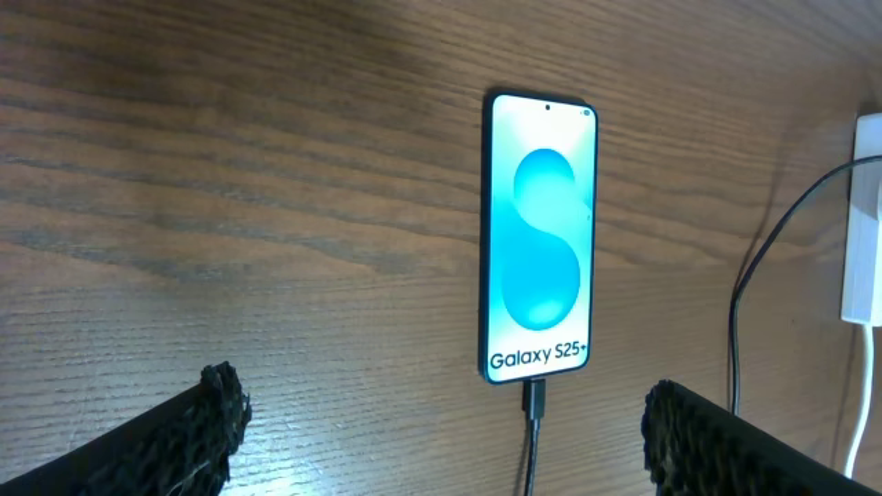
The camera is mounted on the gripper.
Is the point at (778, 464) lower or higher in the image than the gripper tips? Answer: Lower
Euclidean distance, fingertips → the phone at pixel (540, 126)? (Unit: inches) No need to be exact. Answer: Roughly 7 in
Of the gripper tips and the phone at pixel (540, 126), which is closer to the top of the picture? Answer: The phone at pixel (540, 126)
